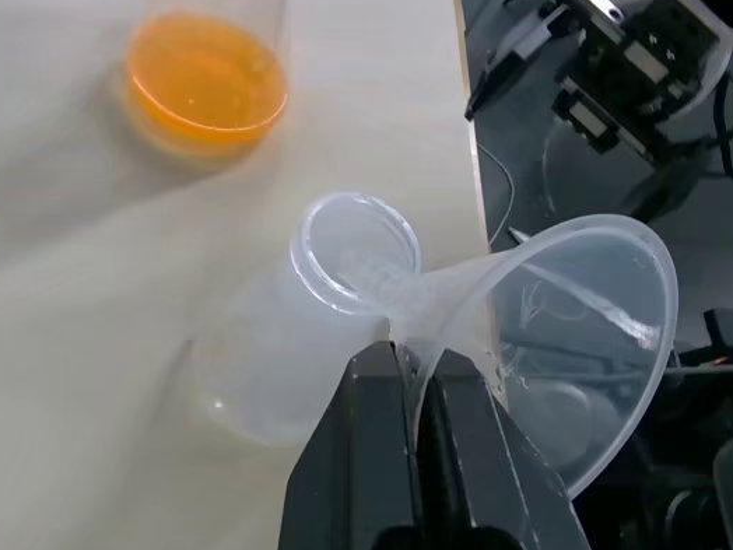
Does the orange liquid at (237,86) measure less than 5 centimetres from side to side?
No.

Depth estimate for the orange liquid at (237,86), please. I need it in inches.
Around 13.5 inches.

